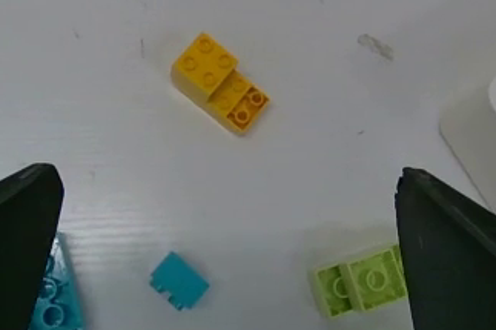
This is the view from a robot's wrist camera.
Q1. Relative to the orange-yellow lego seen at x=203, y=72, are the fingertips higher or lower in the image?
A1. lower

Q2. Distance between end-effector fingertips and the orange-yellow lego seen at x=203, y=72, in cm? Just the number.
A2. 24.2

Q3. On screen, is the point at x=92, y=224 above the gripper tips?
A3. no

